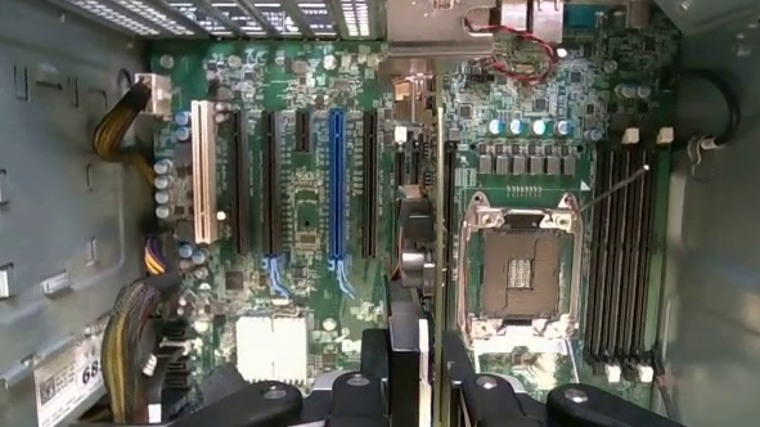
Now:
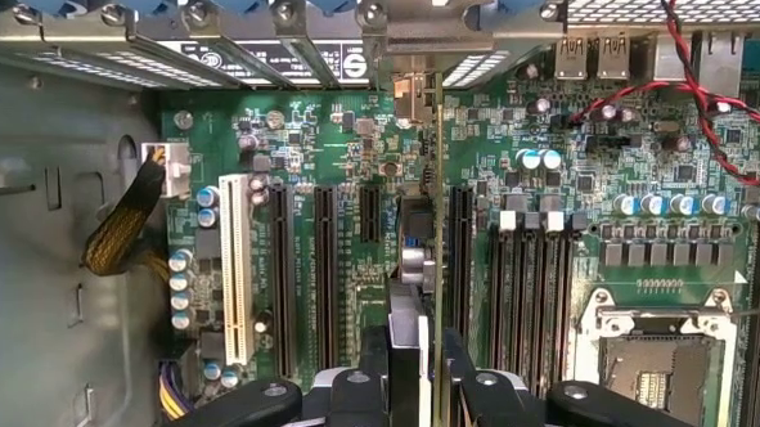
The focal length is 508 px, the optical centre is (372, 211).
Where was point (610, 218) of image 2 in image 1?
[484, 138]
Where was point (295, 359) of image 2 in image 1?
[248, 245]
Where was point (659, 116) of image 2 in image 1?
[519, 61]
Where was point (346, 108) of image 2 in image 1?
[287, 54]
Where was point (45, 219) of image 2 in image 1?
[68, 113]
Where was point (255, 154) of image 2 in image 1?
[219, 88]
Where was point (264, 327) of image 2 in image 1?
[223, 215]
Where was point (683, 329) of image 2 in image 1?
[542, 225]
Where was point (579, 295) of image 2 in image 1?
[462, 197]
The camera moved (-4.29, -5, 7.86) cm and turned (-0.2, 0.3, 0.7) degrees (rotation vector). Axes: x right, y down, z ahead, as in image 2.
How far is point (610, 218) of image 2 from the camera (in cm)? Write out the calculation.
Match in image 1: (484, 138)
Lens distortion: small
Corrected for the turn = (484, 138) rotated by (0.2, -0.3, -0.7) degrees = (480, 135)
Parallax in x = 480 - 610 = -130 px
Pixels from centre = 480 - 372 = 108 px
Depth = (focal length * move right - pixels from centre * move ahead) / parallax = (508 * (-4.29) - 108 * 7.86) / (-130) = (-2179.32 - 848.88) / (-130) = -3028.2 / (-130) = 23.3 cm
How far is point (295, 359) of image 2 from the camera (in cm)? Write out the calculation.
Match in image 1: (248, 245)
Lens distortion: small
Corrected for the turn = (248, 245) rotated by (0.2, -0.3, -0.7) degrees = (246, 245)
Parallax in y = 245 - 359 = -114 px
Pixels from centre = 245 - 211 = 34 px
Depth = (focal length * move down - pixels from centre * move ahead) / parallax = (508 * (-5) - 34 * 7.86) / (-114) = (-2540 - 267.24) / (-114) = -2807.24 / (-114) = 24.6 cm
